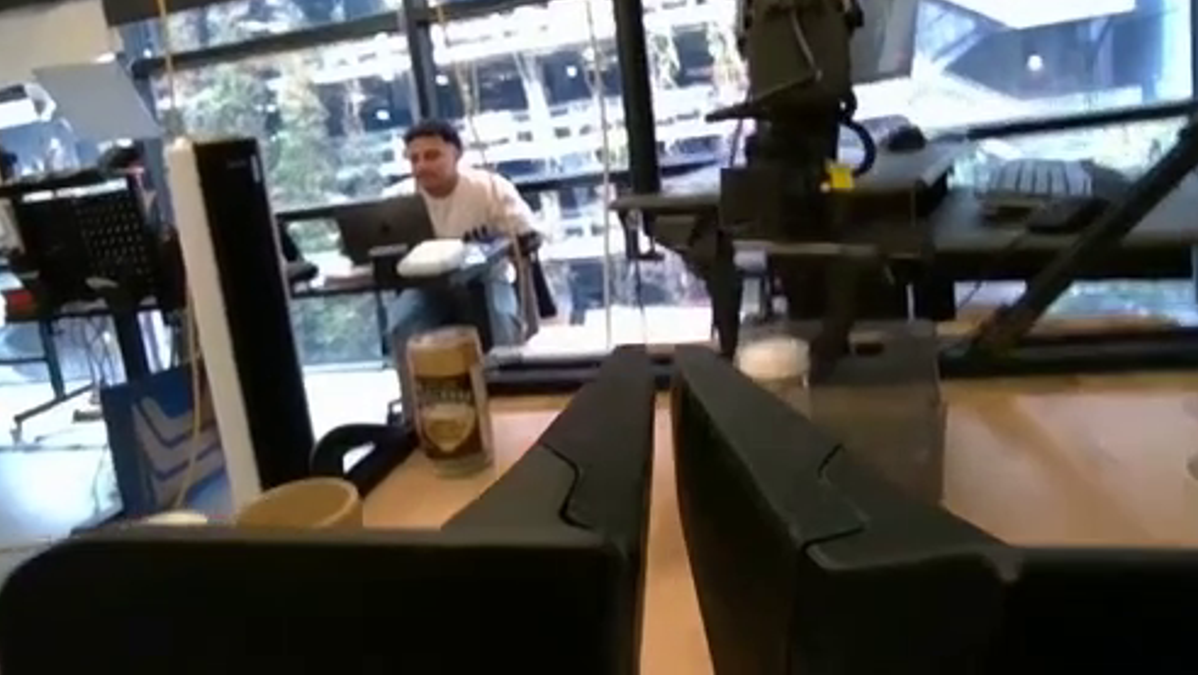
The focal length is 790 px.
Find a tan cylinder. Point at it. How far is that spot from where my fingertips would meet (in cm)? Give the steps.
Where the fingertips would meet: pixel (638, 382), depth ≈ 11.0 cm
Tan cylinder: pixel (441, 349), depth ≈ 63.4 cm
Forward = object depth − fingertip depth = 63.4 − 11.0 = 52.4 cm
Right of the fingertips ≈ -10.9 cm
Down from the fingertips ≈ 6.6 cm
Total distance = √(forward² + right² + down²) = √(52.4² + (-10.9)² + 6.6²) = 53.9 cm
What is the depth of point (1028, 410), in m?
0.619
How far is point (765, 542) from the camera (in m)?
0.065
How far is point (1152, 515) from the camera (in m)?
0.459
